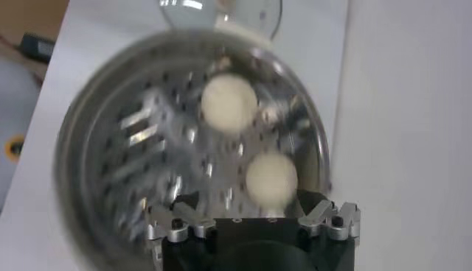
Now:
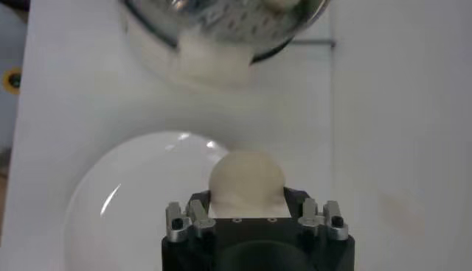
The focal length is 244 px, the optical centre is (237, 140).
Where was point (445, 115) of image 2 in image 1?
out of view
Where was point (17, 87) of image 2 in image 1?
[18, 154]
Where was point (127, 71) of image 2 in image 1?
hidden
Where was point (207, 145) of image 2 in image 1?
out of view
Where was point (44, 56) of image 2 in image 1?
[22, 209]
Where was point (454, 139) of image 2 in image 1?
out of view
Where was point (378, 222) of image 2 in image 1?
out of view
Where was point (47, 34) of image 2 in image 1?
[30, 186]
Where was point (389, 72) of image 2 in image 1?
[376, 252]
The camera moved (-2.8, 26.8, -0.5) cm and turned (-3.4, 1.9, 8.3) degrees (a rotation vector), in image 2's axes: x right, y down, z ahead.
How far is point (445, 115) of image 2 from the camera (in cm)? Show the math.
In image 1: out of view, so can't triangulate
Depth ≈ 37.1 cm
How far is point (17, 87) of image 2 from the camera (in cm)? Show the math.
In image 1: (18, 154)
Lens distortion: small
Corrected for the turn = (18, 154) rotated by (3.4, -1.9, -8.3) degrees = (8, 173)
Disparity in y = 173 − 87 = 86 px
Pixels from centre = 173 − 140 = 33 px
Depth = (focal length × move down − pixels from centre × move ahead) ÷ disparity = (244 × 26.8 − 33 × (-0.5)) ÷ 86 = (6539.2 − (-16.5)) ÷ 86 = 6555.7 ÷ 86 = 76.2 cm
